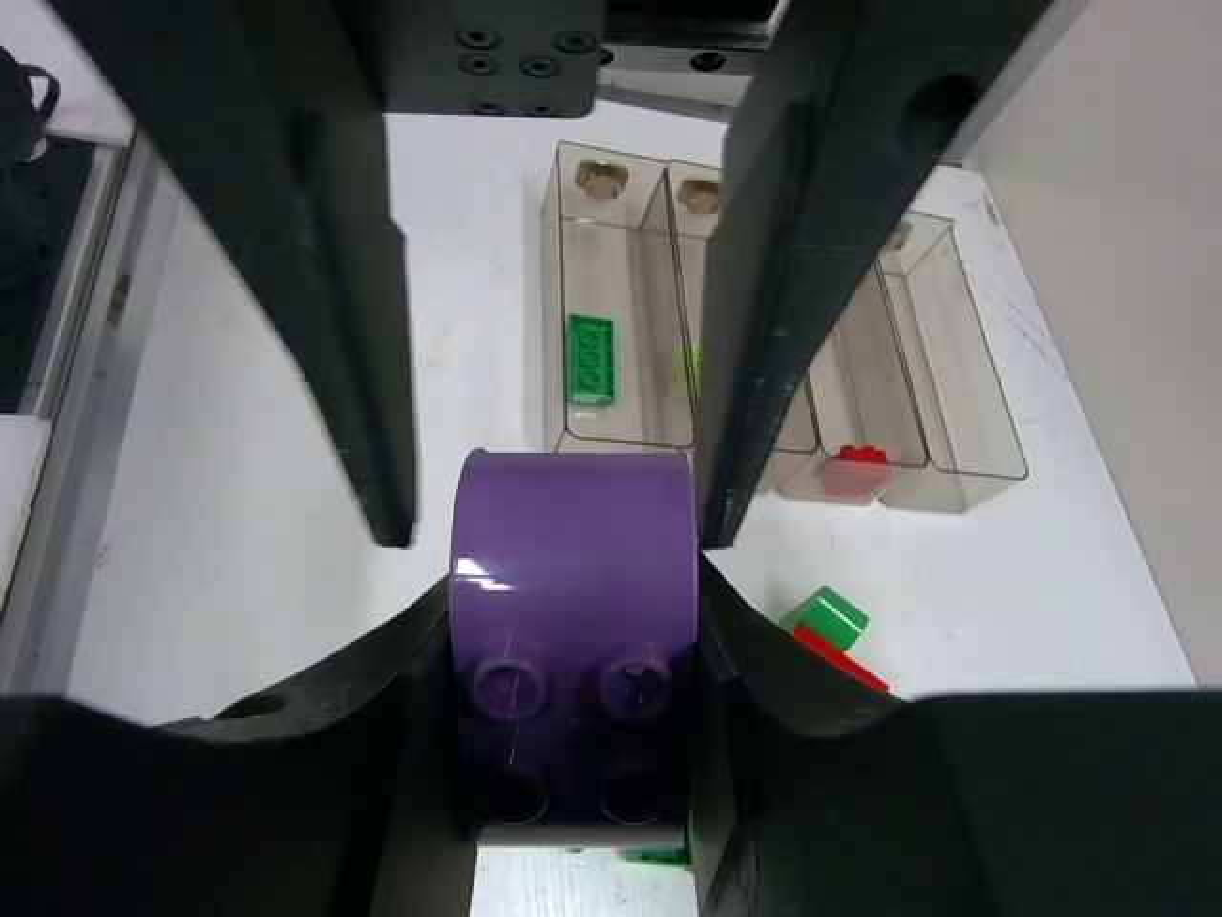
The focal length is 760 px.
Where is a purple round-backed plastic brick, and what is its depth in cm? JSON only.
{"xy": [569, 545], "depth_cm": 10.1}
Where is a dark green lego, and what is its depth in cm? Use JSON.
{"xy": [592, 335], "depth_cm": 50.7}
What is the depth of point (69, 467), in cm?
39.0
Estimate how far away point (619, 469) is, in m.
0.11
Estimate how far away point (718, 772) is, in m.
0.07
